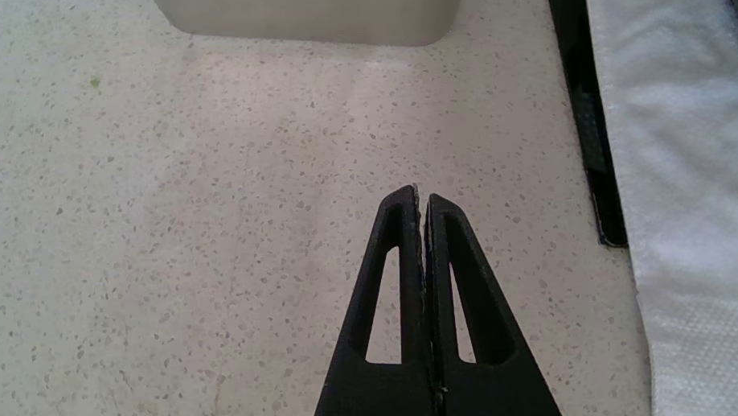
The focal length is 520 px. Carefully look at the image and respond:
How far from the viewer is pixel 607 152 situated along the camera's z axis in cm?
32.9

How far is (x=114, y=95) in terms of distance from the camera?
14.20 inches

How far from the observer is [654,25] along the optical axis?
369 millimetres

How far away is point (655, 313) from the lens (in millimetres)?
279

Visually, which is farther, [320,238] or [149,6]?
[149,6]

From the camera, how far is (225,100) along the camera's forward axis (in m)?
0.358

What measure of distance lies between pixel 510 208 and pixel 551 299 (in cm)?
6.0

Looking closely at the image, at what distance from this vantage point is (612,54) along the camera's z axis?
0.362 meters

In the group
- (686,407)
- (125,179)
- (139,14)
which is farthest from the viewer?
(139,14)

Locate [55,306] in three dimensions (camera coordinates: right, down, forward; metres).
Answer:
(-0.179, 0.056, 0.291)

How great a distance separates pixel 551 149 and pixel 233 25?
0.232 meters

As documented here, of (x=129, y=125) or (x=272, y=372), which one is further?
(x=129, y=125)

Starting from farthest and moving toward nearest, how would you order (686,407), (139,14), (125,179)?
(139,14) > (125,179) > (686,407)

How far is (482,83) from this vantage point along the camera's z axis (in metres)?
0.363

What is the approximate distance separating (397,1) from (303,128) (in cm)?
9.9

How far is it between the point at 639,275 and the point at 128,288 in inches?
11.40

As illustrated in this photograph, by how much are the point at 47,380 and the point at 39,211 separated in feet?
0.351

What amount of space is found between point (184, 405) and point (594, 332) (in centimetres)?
22.2

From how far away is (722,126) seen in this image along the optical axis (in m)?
0.326

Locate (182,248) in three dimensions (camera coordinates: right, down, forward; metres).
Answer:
(-0.110, 0.024, 0.307)

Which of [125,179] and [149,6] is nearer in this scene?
[125,179]

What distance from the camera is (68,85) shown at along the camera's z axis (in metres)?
0.365

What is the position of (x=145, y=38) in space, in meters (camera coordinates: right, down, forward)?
(-0.165, -0.125, 0.385)
